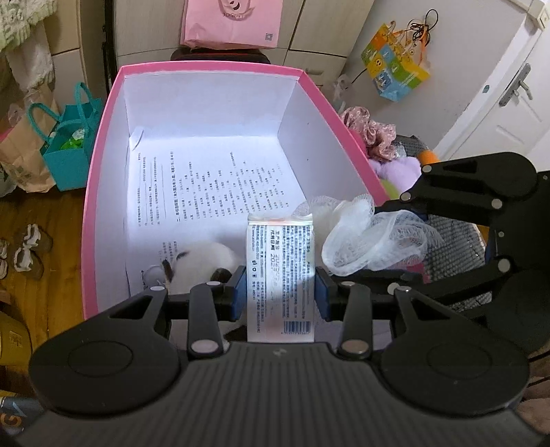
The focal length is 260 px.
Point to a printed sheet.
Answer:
(213,186)

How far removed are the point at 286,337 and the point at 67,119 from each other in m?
1.039

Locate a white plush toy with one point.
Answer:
(203, 265)

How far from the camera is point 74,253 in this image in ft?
2.421

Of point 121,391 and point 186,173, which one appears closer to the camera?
point 121,391

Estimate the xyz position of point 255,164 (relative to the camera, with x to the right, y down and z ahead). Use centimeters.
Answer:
(-2.7, -5.8, 30.8)

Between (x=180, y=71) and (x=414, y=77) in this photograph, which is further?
(x=414, y=77)

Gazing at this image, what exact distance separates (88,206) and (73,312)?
0.861 meters

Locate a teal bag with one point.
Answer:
(69, 144)

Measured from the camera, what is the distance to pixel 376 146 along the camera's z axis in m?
0.334

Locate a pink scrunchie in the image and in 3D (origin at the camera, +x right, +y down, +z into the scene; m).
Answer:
[375,131], at (0.137, -0.115, 0.333)

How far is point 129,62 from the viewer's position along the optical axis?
2.288 feet

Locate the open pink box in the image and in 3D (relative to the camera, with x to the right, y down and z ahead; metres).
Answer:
(103, 144), at (-0.125, -0.048, 0.149)

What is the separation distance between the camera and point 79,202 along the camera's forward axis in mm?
840

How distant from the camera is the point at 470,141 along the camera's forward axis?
2.534ft

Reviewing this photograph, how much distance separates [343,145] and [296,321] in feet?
0.513

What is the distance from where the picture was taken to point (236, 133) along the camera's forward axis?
32.0 centimetres

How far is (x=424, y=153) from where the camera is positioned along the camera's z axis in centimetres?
40.2

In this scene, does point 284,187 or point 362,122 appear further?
point 362,122

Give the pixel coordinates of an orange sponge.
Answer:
(428,156)

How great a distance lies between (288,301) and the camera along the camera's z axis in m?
0.140

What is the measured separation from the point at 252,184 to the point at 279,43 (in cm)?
90.6

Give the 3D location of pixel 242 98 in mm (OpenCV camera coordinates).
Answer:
(-41, -132, 275)
